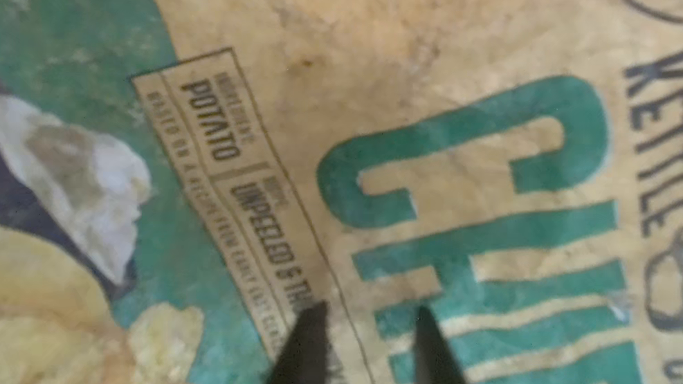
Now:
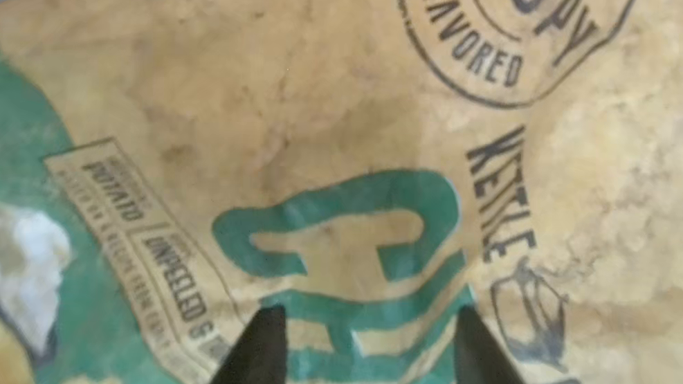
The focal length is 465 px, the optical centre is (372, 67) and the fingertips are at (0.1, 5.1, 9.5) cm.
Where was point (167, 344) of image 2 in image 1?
[253, 280]
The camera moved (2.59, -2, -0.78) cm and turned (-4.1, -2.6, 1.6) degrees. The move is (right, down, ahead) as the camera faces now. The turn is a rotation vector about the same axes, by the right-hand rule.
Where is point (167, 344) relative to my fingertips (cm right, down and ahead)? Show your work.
Match in image 1: (253, 280)
Lens distortion: small
With the camera's turn undone = (253, 280) rotated by (4.1, 2.6, -1.6) degrees = (284, 242)
Shift in x = 284 − 167 = 117 px
Pixels from centre = 284 − 372 = -88 px
Depth = (focal length × move right − pixels from centre × move ahead) ÷ shift = (465 × 2.59 − (-88) × (-0.78)) ÷ 117 = (1204.35 − 68.64) ÷ 117 = 1135.71 ÷ 117 = 9.7 cm
Right of the camera ≈ -4.3 cm
Down from the camera ≈ 5.4 cm
Offset = (right, down, depth) − fingertips = (-4.3, 5.4, 9.7) − (0.1, 5.1, 9.5) = (-4.4, 0.3, 0.2) cm
If I closed now, would that point be between the fingertips? maybe
